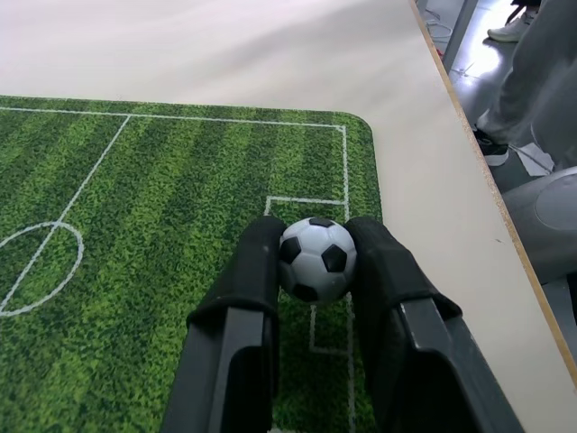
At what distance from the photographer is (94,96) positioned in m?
0.207

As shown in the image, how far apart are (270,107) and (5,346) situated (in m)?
0.150

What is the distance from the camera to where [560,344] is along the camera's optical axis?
0.339 ft

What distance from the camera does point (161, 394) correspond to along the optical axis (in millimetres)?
90

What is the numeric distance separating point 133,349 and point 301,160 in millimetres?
99

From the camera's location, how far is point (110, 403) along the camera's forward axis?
8.9 centimetres

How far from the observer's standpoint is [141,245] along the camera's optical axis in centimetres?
12.7

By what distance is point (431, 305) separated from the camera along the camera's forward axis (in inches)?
2.51

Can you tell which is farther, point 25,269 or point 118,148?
point 118,148

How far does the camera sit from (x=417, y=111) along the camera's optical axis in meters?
0.186

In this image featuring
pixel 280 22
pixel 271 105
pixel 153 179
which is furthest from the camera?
pixel 280 22

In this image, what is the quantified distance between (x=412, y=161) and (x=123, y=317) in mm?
129

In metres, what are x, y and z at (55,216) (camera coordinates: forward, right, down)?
(0.138, -0.091, 0.000)

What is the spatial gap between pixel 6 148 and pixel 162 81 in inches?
3.53

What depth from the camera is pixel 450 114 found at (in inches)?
7.25

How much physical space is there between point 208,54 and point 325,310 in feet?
0.667

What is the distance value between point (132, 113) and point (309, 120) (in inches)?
3.68

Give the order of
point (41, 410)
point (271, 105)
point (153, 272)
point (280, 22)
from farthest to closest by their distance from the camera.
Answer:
point (280, 22) > point (271, 105) > point (153, 272) > point (41, 410)

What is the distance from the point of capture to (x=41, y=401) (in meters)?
0.091

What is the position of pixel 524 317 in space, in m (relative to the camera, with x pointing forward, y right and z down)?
(0.109, 0.073, 0.031)

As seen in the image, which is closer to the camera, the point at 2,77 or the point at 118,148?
the point at 118,148

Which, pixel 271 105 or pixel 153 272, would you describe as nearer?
pixel 153 272

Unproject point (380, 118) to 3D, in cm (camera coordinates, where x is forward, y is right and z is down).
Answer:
(18.2, 4.7, -5.1)
